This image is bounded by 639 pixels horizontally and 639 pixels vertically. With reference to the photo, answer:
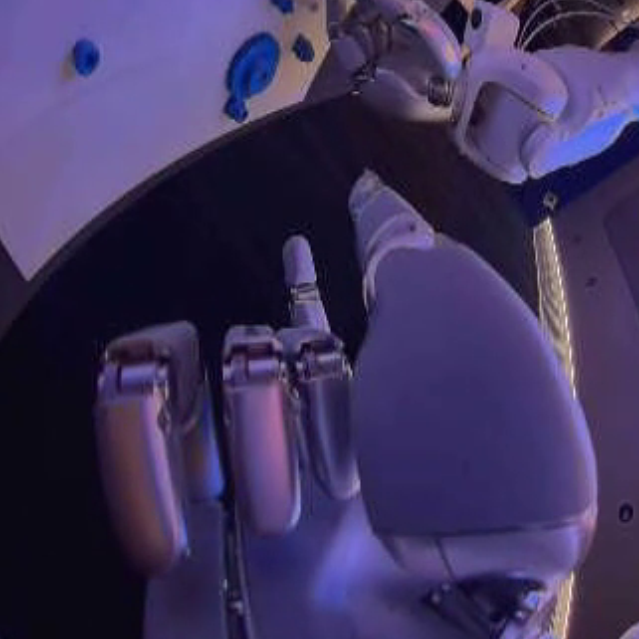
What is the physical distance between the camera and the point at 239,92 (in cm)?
22.8

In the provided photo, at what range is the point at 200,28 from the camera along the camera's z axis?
0.478 feet

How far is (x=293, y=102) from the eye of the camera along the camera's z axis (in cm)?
35.6

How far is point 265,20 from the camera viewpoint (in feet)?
0.61

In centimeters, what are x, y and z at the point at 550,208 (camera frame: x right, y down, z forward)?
(213.8, -83.7, 181.3)

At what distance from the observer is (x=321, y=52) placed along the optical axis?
0.29 m

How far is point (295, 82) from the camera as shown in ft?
1.03

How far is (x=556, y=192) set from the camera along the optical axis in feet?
5.63

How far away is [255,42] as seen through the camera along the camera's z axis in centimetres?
19.3

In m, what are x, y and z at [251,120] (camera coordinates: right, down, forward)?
(-0.094, -0.202, 0.308)

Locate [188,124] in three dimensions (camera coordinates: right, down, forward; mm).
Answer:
(-133, -146, 222)

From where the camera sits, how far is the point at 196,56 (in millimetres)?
166
